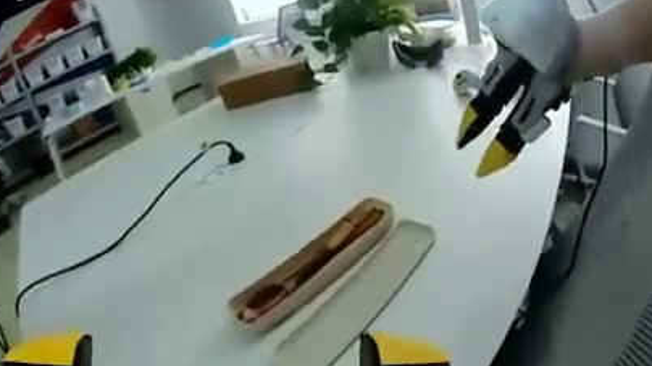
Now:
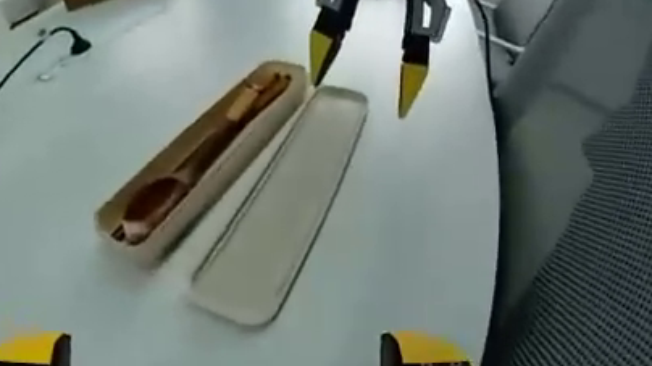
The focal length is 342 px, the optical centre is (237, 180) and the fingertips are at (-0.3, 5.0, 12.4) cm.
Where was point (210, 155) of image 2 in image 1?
[310, 271]
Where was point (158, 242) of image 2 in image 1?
[263, 325]
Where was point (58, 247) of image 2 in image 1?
[200, 318]
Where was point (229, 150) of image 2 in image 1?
[327, 267]
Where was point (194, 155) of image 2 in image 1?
[299, 271]
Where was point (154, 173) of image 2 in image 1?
[270, 280]
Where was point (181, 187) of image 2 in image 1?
[285, 292]
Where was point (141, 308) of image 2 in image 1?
out of view
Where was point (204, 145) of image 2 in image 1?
[307, 264]
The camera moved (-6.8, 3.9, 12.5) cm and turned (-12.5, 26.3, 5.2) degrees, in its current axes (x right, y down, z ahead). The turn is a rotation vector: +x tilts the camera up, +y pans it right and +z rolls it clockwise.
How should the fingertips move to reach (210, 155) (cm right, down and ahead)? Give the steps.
In image 1: (310, 271)
Lens distortion: too large to triangulate
Depth ≈ 26.0 cm
Right of the camera = (x - centre x) × depth / focal length = (210 - 237) × 26.0 / 342 = -2.1 cm
Down from the camera = (y - centre y) × depth / focal length = (155 - 180) × 26.0 / 342 = -1.9 cm
Offset = (right, down, depth) - fingertips = (-2.1, -1.9, 26.0) - (-0.3, 5.0, 12.4) = (-1.8, -6.9, 13.6) cm
If I closed now, would that point be between the fingertips? no
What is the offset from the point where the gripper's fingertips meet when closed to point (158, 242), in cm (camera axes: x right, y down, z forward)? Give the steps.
In image 1: (263, 325)
Lens distortion: too large to triangulate
Depth ≈ 20.9 cm
Right of the camera = (x - centre x) × depth / focal length = (158 - 237) × 20.9 / 342 = -4.8 cm
Down from the camera = (y - centre y) × depth / focal length = (242 - 180) × 20.9 / 342 = 3.8 cm
Offset = (right, down, depth) - fingertips = (-4.8, 3.8, 20.9) - (-0.3, 5.0, 12.4) = (-4.5, -1.2, 8.5) cm
If I closed now, would that point be between the fingertips? no
